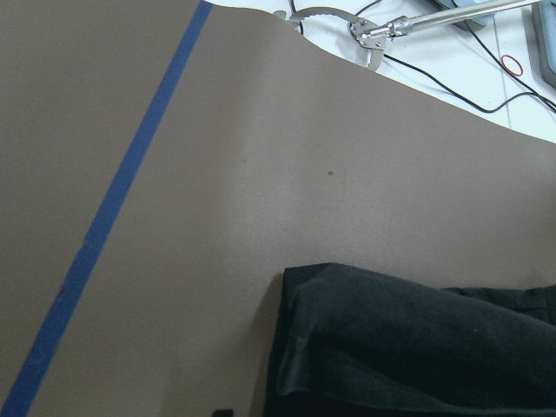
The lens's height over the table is 8 in.
